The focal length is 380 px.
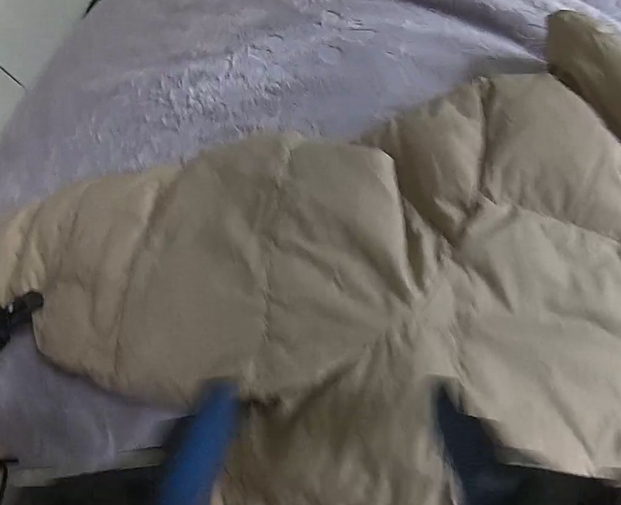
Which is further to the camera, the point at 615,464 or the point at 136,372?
the point at 136,372

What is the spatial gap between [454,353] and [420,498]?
0.064 m

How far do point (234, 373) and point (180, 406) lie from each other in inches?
2.22

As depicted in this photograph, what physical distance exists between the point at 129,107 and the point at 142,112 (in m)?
0.031

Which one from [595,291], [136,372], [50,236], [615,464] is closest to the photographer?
[615,464]

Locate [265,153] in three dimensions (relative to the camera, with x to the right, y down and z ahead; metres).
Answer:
(-0.027, -0.060, 0.221)

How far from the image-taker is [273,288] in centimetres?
18.1

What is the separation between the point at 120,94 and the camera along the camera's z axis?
1.249ft

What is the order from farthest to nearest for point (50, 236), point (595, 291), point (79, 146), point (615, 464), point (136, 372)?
point (79, 146)
point (50, 236)
point (136, 372)
point (595, 291)
point (615, 464)

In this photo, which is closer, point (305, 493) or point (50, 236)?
point (305, 493)

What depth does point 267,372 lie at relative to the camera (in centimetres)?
16.7

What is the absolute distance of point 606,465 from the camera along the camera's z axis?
108 millimetres

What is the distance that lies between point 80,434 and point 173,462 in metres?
0.222

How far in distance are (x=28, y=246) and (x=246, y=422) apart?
291 mm

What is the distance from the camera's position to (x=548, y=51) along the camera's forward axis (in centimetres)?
18.7

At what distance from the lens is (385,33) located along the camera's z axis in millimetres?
285

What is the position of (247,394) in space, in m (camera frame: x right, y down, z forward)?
(-0.030, 0.067, 0.169)

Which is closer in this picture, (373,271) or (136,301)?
(373,271)

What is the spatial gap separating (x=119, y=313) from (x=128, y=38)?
0.466m

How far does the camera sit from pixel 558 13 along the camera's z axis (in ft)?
0.586

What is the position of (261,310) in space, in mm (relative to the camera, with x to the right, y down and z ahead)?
(-24, 27, 179)

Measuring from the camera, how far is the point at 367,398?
5.80 inches

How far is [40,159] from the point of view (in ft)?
1.277
